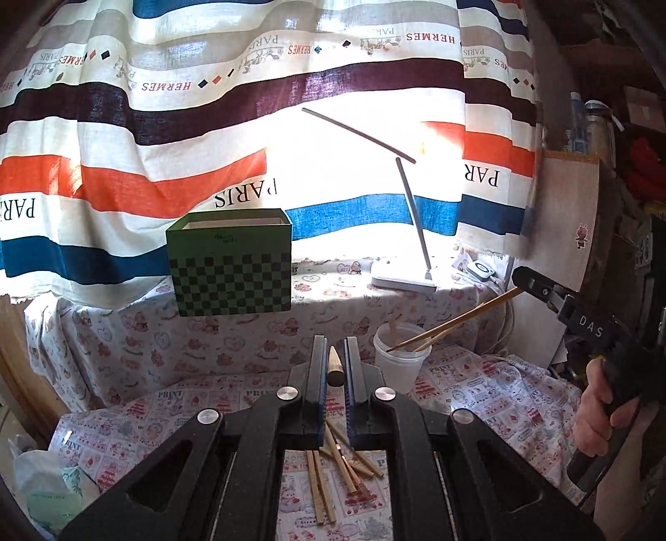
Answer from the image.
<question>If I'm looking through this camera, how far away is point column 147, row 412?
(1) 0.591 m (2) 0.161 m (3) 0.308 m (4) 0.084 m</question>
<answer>3</answer>
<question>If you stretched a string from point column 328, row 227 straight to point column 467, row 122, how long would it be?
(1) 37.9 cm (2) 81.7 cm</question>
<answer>1</answer>
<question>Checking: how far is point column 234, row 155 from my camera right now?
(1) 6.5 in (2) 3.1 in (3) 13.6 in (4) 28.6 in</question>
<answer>3</answer>
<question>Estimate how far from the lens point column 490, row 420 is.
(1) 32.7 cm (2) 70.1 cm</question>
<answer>1</answer>
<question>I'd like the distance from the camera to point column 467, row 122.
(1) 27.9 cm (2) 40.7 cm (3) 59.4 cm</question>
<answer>2</answer>
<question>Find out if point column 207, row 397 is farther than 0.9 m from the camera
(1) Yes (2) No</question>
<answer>2</answer>
